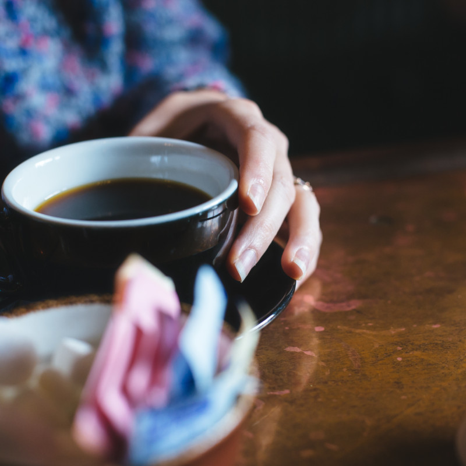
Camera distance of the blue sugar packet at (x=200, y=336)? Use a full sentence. The blue sugar packet at (x=200, y=336) has a depth from the camera of 210 mm.
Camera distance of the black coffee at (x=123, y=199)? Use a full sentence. The black coffee at (x=123, y=199) has a depth from the camera of 342 mm.
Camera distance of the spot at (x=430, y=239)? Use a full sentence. The spot at (x=430, y=239) has a depth from the camera of 420 mm.
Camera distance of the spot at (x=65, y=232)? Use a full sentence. The spot at (x=65, y=232) has a depth from the camera of 277 mm.
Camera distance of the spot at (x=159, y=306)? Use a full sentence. The spot at (x=159, y=306) has a depth from the camera of 215 mm.
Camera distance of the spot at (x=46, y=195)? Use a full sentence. The spot at (x=46, y=195) has a depth from the camera of 334 mm.
